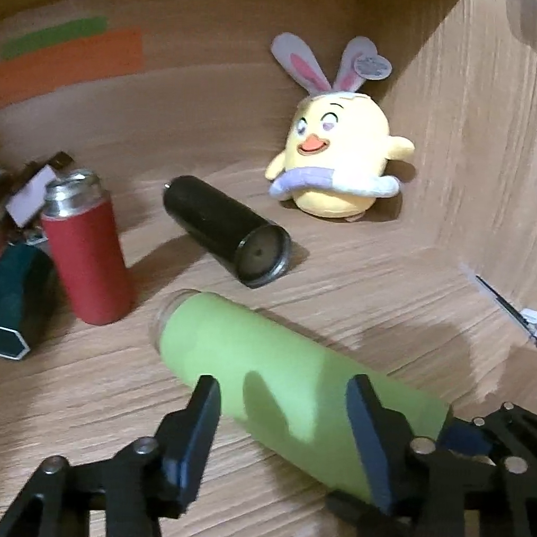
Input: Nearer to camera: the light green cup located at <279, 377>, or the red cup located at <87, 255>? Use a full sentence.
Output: Depth-wise, of the light green cup located at <279, 377> and the red cup located at <87, 255>, the nearer is the light green cup.
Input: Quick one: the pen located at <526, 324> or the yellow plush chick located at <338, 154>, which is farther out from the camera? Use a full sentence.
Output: Comparing the pen located at <526, 324> and the yellow plush chick located at <338, 154>, the more distant object is the yellow plush chick.
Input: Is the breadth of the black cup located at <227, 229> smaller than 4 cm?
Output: nope
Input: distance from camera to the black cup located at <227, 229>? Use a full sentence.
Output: Measured from the camera, the black cup located at <227, 229> is 28.4 cm away.
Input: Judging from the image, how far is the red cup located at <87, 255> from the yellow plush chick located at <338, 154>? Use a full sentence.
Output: Taking depth into account, the red cup located at <87, 255> and the yellow plush chick located at <338, 154> are 29.4 cm apart.
